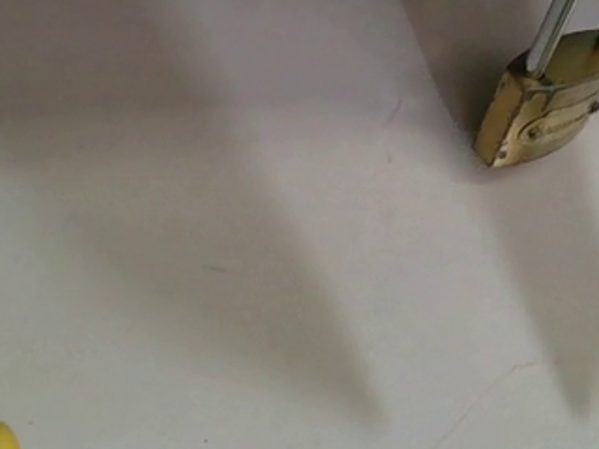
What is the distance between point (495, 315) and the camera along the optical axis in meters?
0.177

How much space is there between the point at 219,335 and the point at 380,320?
0.037 meters

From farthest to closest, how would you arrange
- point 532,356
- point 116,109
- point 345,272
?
point 532,356 → point 345,272 → point 116,109

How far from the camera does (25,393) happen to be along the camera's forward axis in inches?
5.21

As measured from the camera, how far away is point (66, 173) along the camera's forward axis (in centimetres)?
13.1

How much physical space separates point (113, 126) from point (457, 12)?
0.267 ft

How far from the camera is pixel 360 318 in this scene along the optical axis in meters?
0.161

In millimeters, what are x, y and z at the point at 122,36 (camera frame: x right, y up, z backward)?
(-32, 34, -132)

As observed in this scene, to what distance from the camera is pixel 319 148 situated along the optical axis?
15.2 centimetres

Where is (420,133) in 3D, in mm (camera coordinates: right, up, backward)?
(27, 20, -162)

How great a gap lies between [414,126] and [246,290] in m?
0.052

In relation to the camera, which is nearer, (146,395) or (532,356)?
(146,395)

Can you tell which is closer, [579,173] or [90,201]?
[90,201]

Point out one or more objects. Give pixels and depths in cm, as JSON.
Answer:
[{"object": "padlock", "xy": [553, 107], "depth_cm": 15.0}]

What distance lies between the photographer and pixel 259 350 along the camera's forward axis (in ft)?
0.496

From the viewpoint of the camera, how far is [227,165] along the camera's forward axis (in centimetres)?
14.4

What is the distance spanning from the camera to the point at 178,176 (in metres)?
0.140

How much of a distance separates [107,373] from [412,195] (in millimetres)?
74
